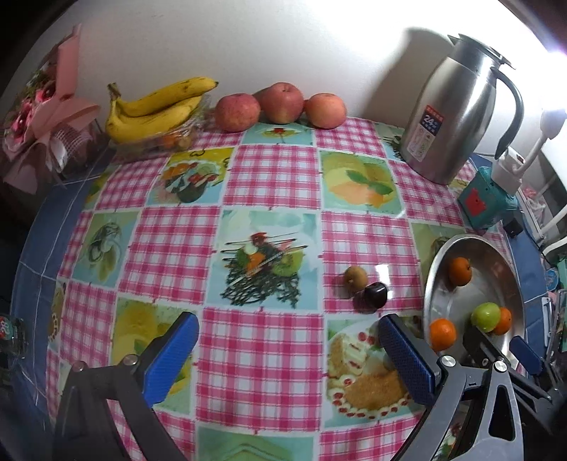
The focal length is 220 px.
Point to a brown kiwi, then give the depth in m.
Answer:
(355, 278), 0.207 m

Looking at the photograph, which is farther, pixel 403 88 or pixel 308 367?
pixel 403 88

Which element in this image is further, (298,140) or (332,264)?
(298,140)

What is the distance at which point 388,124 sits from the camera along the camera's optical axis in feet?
1.253

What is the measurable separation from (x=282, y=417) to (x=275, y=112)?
16.94 inches

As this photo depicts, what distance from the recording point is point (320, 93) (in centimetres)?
31.5

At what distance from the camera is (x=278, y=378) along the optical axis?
183 millimetres

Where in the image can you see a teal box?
[487, 202]

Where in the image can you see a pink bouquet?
(46, 117)

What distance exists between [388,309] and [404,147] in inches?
11.24

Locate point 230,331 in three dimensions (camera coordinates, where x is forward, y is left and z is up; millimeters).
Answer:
(202, 57, -82)

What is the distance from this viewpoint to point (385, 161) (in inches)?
12.55

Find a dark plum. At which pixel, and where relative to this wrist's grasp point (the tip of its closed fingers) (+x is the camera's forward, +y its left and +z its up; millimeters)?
[376,295], offset (72, -89, -11)

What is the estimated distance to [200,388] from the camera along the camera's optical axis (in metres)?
0.173

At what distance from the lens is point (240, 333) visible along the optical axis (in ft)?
0.660

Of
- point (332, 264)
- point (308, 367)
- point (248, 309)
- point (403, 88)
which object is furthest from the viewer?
point (403, 88)

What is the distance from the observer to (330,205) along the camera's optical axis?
27.1 cm

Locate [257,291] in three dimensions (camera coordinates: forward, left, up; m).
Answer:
(0.221, 0.031, -0.043)

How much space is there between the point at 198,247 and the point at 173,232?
45 mm

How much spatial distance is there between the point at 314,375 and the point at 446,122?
37.3cm

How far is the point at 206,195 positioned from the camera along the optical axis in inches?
10.67

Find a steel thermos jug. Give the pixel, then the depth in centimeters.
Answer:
(450, 117), 20.5 centimeters
